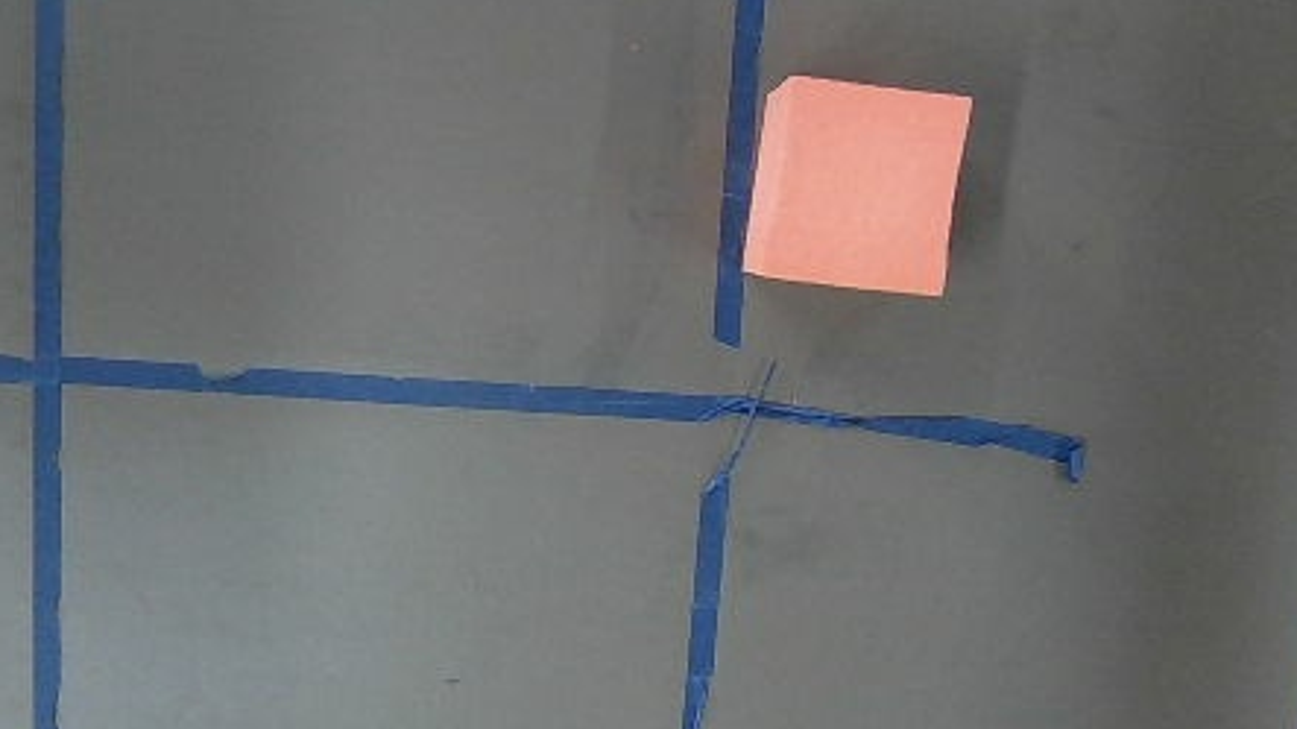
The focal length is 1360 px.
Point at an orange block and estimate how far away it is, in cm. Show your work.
Position in the image: (862, 159)
Opposite edges: (843, 284), (870, 87)
Span in the image = √((870 − 843)² + (284 − 87)²) = 199 px
True span ≈ 6.1 cm
Depth = focal length × true span / span in the image = 1360 × 6.1 / 199 = 41.7 cm
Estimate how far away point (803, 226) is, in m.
0.426
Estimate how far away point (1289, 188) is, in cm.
48.5
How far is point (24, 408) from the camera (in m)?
0.489
